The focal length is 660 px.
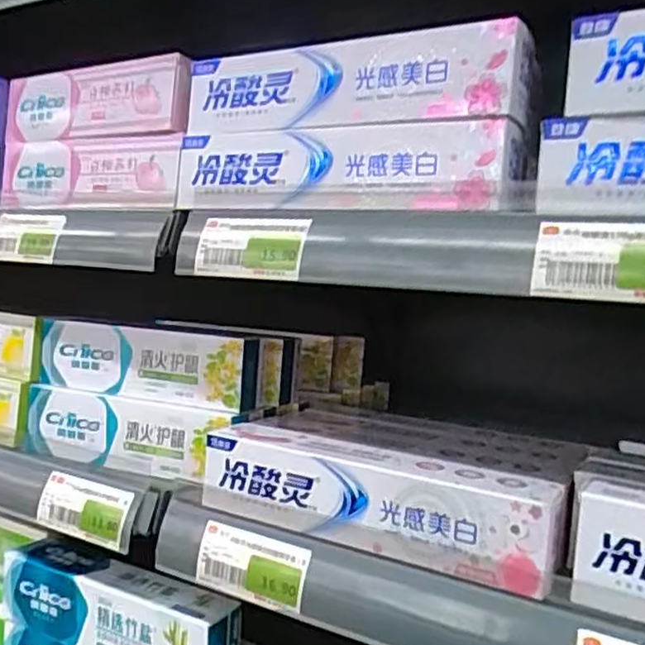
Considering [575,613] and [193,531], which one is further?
[193,531]

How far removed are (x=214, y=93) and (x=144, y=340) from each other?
19.9cm

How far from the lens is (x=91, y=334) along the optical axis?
53.8 cm

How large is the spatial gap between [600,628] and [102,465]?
369 mm

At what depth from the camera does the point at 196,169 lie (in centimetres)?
45.6

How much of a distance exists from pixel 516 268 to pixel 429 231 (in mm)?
57

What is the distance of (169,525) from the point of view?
0.457 metres

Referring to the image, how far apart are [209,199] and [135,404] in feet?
0.591

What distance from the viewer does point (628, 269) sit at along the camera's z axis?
31.0cm

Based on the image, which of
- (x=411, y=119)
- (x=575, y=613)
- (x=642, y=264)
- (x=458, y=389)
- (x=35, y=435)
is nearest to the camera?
(x=642, y=264)

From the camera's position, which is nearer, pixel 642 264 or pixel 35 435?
pixel 642 264

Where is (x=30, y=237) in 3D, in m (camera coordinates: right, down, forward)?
(-0.232, -0.067, 0.522)

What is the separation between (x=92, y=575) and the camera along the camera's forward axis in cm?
52.5

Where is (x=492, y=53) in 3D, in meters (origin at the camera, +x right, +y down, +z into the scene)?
(0.090, -0.143, 0.350)

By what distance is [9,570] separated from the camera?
21.72 inches

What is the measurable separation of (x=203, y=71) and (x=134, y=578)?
0.388 m

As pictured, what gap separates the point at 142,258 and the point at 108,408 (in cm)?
13.8

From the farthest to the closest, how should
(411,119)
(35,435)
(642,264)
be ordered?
(35,435) > (411,119) > (642,264)

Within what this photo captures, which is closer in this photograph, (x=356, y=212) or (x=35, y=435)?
(x=356, y=212)

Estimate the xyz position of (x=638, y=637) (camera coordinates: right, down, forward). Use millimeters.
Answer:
(157, 157, 327)

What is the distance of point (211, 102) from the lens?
0.450m

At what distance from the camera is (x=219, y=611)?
479 mm

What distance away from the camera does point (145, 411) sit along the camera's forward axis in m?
0.514
